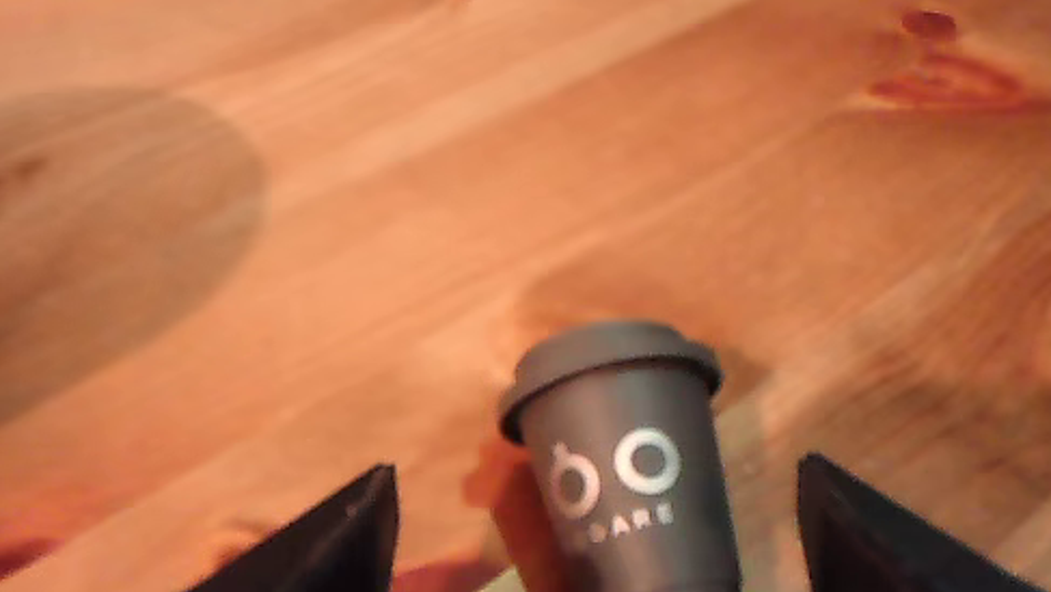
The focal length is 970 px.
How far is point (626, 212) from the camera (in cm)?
21.1
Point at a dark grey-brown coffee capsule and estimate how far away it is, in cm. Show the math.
Position in the image: (624, 493)
Edge pixels: (551, 523), (720, 452)
Apparent size = sqrt((720 - 551)^2 + (523 - 452)^2) = 183 px
Actual size: about 2.7 cm
Depth = focal length * actual size / apparent size = 970 * 2.7 / 183 = 14.3 cm
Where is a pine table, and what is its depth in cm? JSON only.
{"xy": [506, 74], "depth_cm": 24.2}
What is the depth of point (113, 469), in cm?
16.4
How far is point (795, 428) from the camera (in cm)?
17.6
